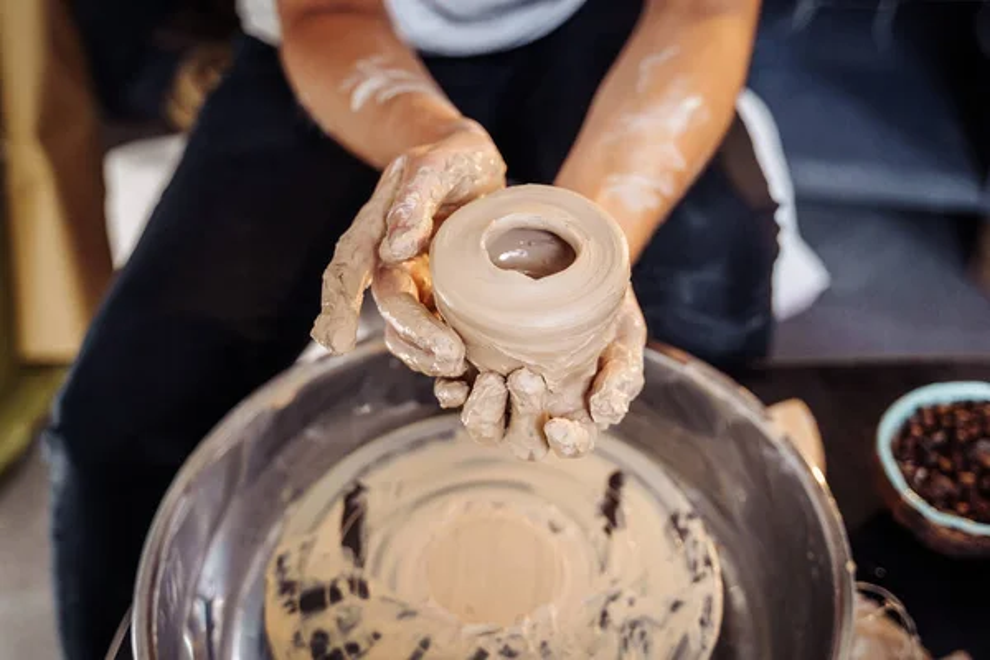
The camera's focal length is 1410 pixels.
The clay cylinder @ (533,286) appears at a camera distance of 63.2 cm.
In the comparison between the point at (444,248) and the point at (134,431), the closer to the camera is the point at (444,248).
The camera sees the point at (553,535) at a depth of 78.6 cm.
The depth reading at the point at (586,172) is 88.8 cm.
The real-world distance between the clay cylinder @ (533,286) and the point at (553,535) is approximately 20.4 cm.
